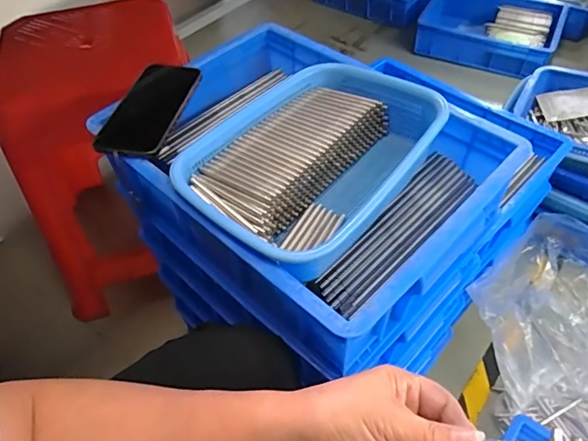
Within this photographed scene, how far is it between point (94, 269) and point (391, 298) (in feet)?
2.253

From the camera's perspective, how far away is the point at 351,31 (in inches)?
66.52

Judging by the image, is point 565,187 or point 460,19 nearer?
point 565,187

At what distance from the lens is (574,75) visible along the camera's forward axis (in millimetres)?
974

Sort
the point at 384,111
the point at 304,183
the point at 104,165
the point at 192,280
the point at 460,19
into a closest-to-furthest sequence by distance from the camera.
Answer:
the point at 304,183
the point at 384,111
the point at 192,280
the point at 104,165
the point at 460,19

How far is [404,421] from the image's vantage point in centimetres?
29.3

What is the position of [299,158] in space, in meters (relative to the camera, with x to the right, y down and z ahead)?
(0.006, -0.068, 0.522)

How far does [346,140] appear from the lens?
0.553 meters

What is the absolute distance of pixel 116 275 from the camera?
0.913 metres

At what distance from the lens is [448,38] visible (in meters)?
1.447

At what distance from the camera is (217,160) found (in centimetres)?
51.1

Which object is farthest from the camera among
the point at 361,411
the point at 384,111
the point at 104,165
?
the point at 104,165

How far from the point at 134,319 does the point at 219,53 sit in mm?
560

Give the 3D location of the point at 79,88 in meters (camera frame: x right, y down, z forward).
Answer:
(-0.296, -0.182, 0.650)

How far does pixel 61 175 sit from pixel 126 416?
53.2cm

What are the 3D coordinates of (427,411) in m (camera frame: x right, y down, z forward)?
(0.090, 0.128, 0.317)

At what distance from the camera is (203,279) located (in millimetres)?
626

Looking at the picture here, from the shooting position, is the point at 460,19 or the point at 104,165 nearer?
the point at 104,165

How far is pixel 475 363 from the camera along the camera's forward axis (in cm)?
86.5

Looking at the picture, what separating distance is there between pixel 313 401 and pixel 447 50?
4.638ft

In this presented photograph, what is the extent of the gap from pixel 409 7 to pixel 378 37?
0.472ft

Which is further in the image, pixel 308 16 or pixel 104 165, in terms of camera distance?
pixel 308 16

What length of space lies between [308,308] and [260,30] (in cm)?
44.3
